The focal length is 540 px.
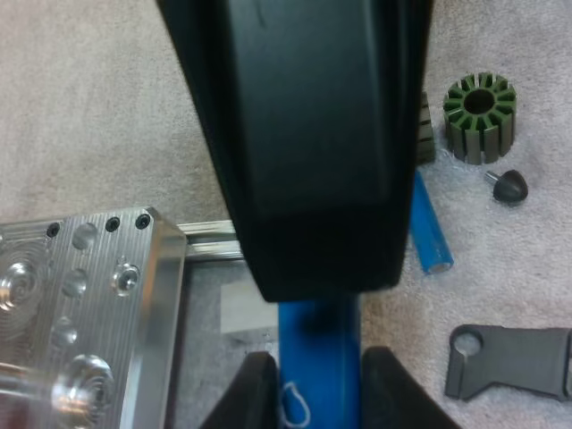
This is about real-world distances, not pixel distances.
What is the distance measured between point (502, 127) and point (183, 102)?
0.253 meters

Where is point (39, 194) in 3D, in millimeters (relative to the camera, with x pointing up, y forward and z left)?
(25, 458, 214)

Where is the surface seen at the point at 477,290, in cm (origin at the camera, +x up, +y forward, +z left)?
(-3.8, 31.4, -10.4)

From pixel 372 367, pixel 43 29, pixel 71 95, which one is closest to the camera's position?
pixel 372 367

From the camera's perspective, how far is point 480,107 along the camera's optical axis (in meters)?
0.320

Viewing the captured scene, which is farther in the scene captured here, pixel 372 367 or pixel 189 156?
pixel 189 156

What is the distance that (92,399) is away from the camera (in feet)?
1.002

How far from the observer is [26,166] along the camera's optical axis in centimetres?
47.6

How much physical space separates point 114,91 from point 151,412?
28.7 cm

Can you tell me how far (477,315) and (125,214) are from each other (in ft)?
0.725

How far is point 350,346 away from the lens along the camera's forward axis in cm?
9.6

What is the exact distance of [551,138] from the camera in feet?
1.100

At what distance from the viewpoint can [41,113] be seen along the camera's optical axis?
0.496m

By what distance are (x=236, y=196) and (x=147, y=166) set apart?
0.373 meters

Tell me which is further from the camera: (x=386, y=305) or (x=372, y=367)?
(x=386, y=305)

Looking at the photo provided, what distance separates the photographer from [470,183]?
34.1 centimetres

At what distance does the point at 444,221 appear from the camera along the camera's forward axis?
33.7cm

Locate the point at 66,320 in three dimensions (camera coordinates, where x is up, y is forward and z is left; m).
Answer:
(-0.058, 0.328, 0.138)

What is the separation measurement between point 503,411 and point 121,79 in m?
0.395

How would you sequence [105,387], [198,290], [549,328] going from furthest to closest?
1. [198,290]
2. [105,387]
3. [549,328]

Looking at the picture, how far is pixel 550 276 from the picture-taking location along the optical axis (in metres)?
0.305

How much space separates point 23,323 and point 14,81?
29.3 centimetres

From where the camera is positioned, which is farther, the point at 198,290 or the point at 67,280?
the point at 198,290
